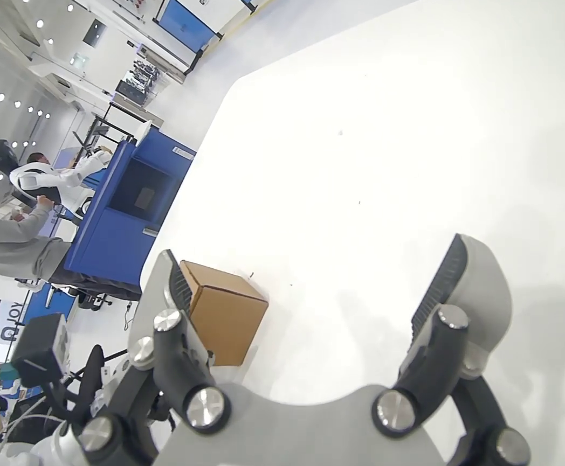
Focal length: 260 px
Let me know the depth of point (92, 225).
approx. 46.5 inches
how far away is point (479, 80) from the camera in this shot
approx. 7.7 inches
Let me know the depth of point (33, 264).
approx. 54.9 inches
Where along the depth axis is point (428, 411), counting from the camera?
approx. 2.2 inches
